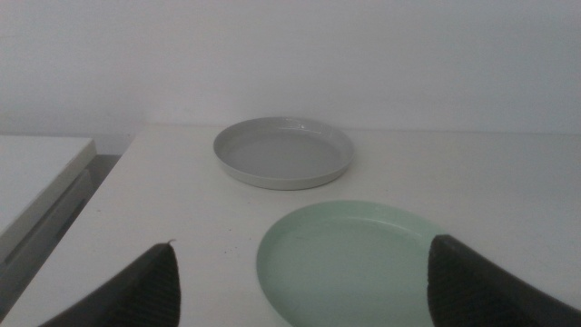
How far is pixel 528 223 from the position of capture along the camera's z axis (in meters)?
0.45

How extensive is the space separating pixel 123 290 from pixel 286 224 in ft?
1.09

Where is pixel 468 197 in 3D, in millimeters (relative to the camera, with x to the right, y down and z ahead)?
(215, 41, 497)

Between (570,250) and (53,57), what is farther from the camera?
(53,57)

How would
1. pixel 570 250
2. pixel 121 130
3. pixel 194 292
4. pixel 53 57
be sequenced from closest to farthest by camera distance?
pixel 194 292 < pixel 570 250 < pixel 53 57 < pixel 121 130

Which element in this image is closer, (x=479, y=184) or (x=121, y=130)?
(x=479, y=184)

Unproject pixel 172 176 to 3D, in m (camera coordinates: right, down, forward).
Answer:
(-0.145, 0.016, 0.505)

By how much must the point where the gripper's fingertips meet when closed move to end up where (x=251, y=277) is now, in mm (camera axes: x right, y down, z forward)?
(-38, 68, 240)

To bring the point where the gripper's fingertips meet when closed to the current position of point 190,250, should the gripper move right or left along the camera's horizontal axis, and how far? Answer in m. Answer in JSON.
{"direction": "left", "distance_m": 0.098}

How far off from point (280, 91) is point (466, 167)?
28.6cm

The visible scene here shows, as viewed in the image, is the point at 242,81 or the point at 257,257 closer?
the point at 257,257

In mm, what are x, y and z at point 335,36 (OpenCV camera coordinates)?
(65, -181, 587)

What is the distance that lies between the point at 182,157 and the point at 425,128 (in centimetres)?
38.1

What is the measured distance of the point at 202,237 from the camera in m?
0.40

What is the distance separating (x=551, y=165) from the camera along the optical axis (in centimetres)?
58.1

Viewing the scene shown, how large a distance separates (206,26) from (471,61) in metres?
0.39

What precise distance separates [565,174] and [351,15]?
1.190 feet

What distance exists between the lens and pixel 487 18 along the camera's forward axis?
0.58 meters

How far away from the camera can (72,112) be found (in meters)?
0.63

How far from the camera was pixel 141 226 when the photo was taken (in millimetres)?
416

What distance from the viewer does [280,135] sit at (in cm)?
62.2

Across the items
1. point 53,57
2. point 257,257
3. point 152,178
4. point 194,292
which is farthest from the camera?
point 53,57

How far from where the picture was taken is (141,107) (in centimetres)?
63.0

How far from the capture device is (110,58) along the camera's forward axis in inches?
23.32

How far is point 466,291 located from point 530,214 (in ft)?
1.44

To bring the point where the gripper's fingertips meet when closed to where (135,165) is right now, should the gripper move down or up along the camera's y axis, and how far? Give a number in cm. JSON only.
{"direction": "up", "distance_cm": 2.9}

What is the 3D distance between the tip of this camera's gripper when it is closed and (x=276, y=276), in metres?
0.25
